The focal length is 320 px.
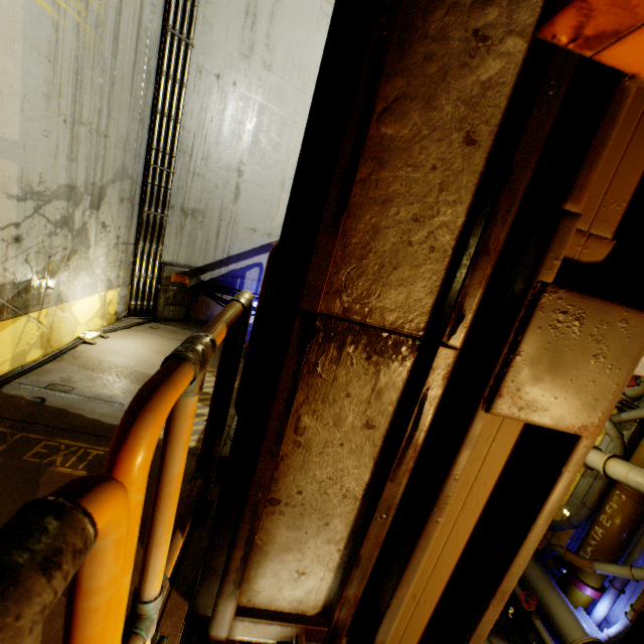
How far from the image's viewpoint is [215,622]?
1353mm

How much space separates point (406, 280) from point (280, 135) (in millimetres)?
4733

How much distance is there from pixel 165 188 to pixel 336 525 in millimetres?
4381

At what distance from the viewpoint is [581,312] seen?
1.03 m

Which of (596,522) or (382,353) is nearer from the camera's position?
(382,353)

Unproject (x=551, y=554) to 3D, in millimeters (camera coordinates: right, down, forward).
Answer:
(6588, 6675, 9227)

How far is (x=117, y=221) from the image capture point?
12.1 feet

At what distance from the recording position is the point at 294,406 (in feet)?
3.84

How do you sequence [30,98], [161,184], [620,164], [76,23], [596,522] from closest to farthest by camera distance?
1. [620,164]
2. [30,98]
3. [76,23]
4. [161,184]
5. [596,522]

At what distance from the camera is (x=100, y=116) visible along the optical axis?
9.84ft

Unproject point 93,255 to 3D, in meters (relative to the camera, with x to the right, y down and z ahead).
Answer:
(-2.42, -0.71, 3.41)

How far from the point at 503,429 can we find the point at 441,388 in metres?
0.48

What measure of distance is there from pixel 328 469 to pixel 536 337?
88 cm

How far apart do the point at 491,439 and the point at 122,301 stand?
4.50 m

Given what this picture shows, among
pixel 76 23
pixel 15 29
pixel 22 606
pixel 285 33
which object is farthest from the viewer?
pixel 285 33

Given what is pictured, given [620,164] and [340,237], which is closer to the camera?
[340,237]

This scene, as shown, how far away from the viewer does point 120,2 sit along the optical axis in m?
2.89

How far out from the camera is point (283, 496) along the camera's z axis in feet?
4.18

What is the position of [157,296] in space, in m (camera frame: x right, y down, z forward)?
(-2.37, -0.37, 4.63)

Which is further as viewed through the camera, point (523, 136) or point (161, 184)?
point (161, 184)

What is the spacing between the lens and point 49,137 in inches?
99.0

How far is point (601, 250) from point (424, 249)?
697mm

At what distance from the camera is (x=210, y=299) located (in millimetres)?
5129
